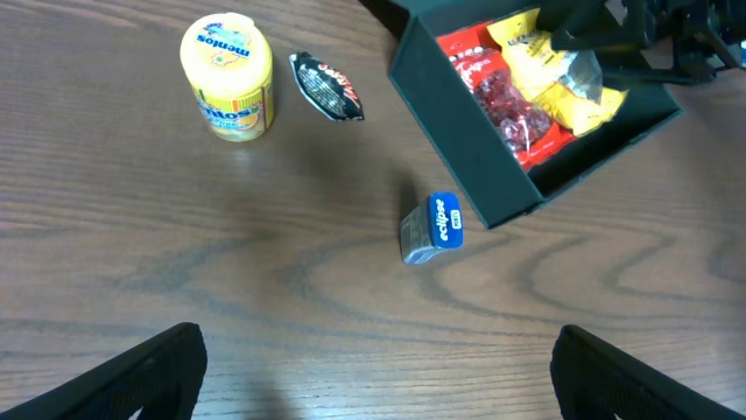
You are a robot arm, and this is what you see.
Query: Should the gripper move to the right or to the left in order to pull away from the black snack packet?
Result: right
Query: Left or right: which lateral move takes the gripper toward the container at column 226, row 53?
Result: left
